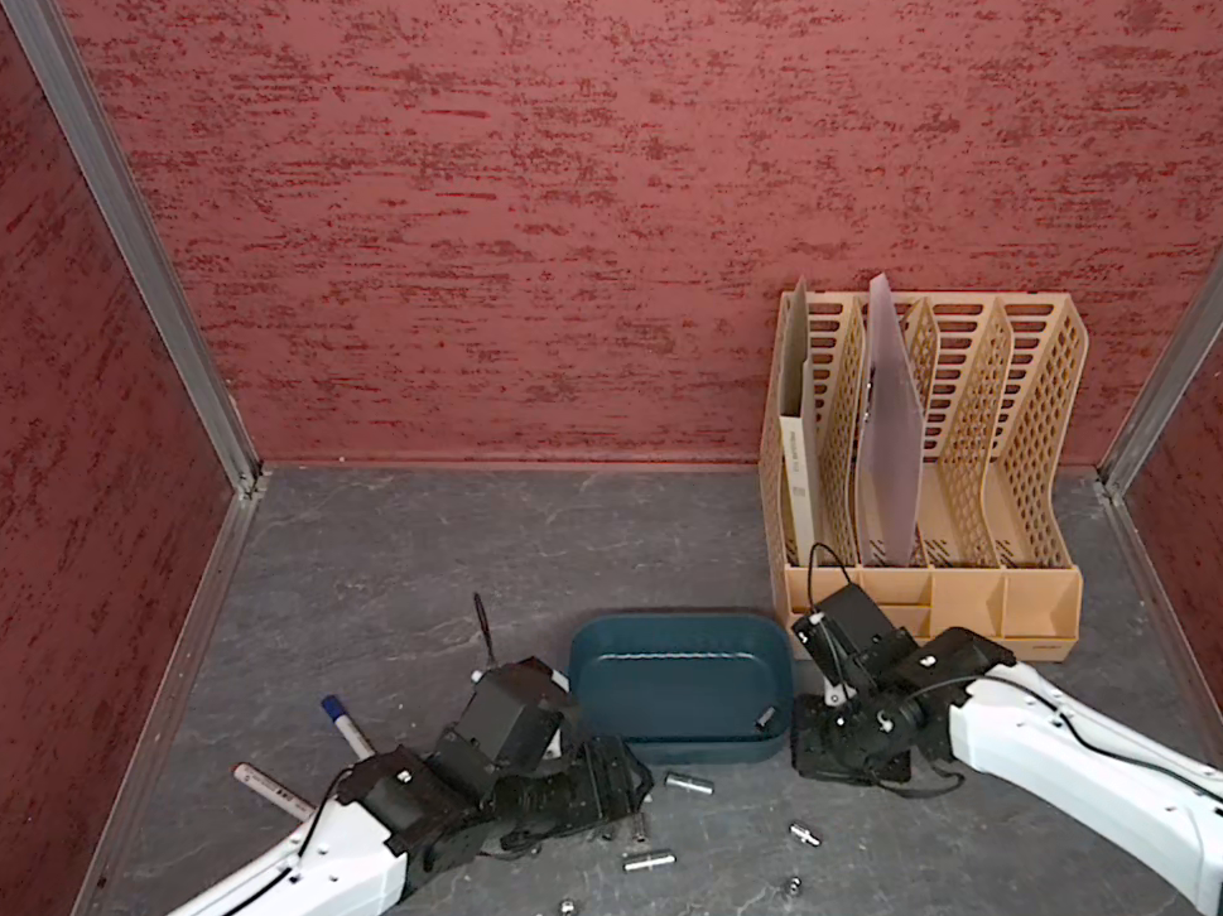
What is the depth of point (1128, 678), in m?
1.042
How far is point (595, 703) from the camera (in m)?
1.020
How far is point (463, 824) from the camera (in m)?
0.584
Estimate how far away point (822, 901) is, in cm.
87.3
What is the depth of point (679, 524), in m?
1.173
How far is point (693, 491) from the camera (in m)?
1.217
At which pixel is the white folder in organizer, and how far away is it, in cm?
(798, 448), 88.3 cm
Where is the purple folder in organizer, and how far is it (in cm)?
(886, 521), 117.1 cm
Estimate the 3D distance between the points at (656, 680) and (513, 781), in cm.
38.8
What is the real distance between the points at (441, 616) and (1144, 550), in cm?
92.0
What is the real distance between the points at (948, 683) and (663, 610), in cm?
54.7
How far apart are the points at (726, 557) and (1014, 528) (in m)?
0.375
